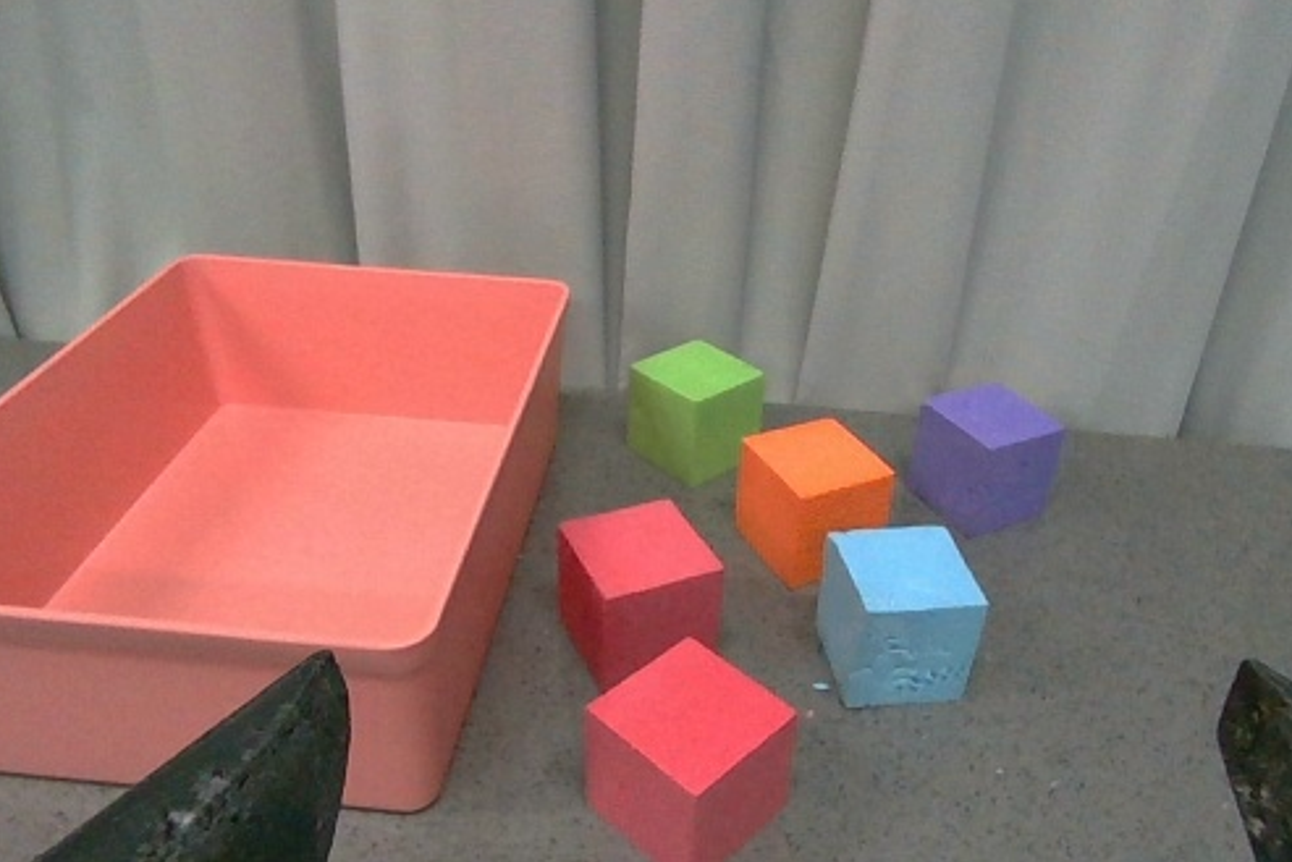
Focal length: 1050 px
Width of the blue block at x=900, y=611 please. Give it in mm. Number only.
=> 81
